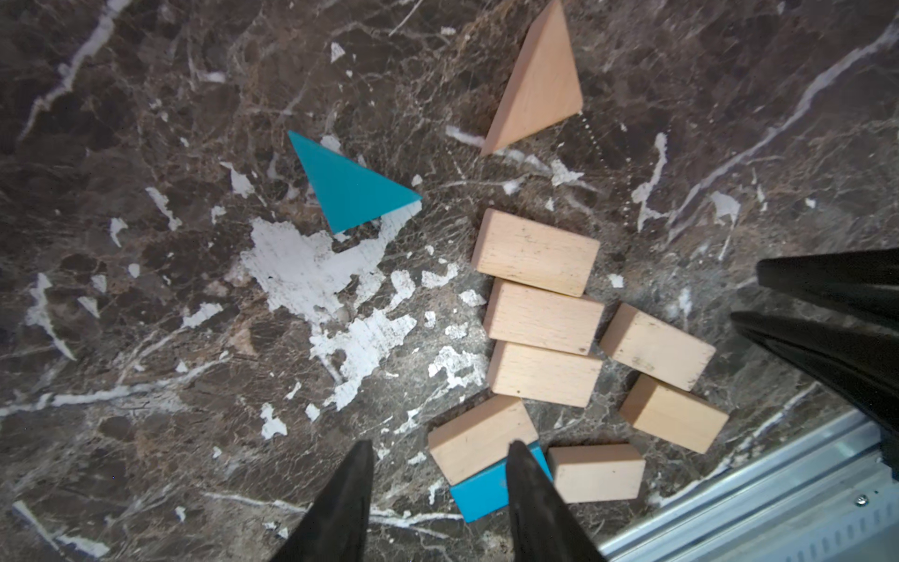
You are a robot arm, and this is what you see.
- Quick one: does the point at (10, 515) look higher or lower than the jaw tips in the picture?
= lower
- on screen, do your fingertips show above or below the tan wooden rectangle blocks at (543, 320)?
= below
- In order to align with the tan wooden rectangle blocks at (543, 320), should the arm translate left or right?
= right
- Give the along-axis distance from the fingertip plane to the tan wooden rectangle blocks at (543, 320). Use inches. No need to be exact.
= 3
